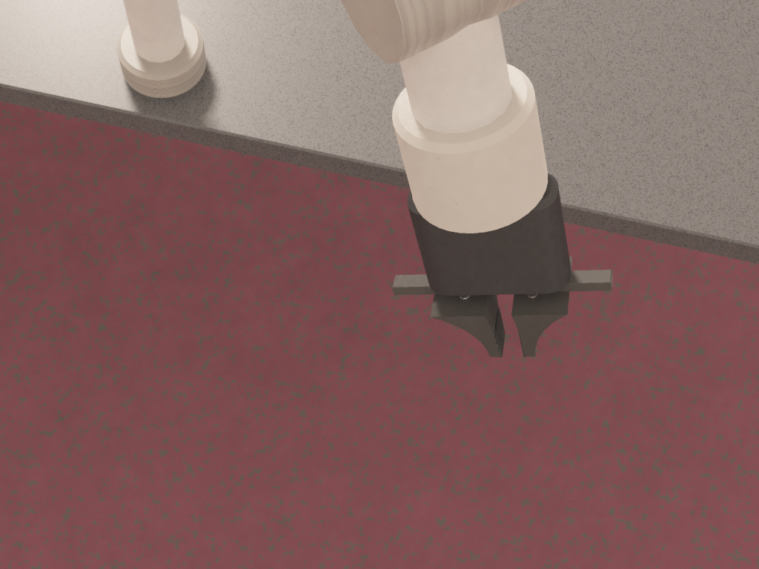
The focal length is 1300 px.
The spot at pixel <187, 53> is farther from the camera than the spot at pixel <428, 101> by 23.6 inches.
The spot at pixel <309, 331> sits 76.4 inches from the camera.
The distance between the camera and the spot at pixel <741, 244> comes out to 43.8 inches.
